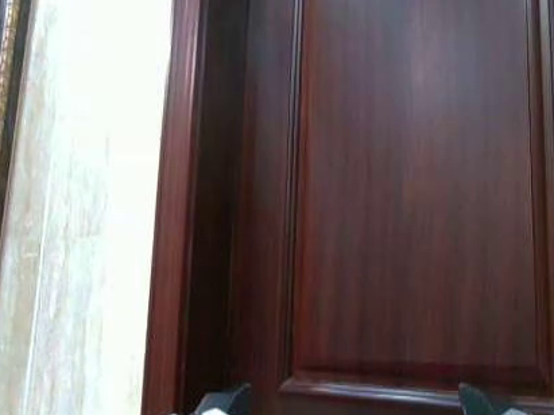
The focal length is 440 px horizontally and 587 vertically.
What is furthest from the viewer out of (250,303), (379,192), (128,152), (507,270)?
(128,152)

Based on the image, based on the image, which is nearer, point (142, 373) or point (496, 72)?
point (496, 72)

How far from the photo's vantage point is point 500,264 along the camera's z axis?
56.2 centimetres

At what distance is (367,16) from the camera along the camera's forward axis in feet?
2.499

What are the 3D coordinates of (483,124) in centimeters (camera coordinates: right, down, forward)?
(29.8, -9.1, 61.0)

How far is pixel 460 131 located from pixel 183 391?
53.4 cm

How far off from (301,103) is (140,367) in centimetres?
45.6

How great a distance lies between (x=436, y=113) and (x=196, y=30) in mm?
440

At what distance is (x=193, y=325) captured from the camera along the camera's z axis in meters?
0.750

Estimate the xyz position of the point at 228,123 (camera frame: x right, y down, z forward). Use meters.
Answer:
(-0.090, -0.119, 0.858)

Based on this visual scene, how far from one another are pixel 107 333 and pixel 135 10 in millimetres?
520

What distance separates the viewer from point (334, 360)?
0.685 metres

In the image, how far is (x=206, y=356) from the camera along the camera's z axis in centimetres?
76.6

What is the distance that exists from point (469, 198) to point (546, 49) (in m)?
0.185

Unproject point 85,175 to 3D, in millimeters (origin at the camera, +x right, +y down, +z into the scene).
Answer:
(-412, -49, 1011)

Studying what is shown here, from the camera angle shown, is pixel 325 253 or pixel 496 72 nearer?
pixel 496 72

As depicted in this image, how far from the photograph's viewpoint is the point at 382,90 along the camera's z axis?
71.9cm

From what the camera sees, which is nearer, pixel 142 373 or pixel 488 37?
pixel 488 37

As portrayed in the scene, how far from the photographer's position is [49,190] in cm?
107.7

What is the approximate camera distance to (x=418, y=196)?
0.650 meters

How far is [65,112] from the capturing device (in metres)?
1.102

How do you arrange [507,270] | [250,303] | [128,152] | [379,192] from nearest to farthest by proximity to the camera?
[507,270] < [379,192] < [250,303] < [128,152]
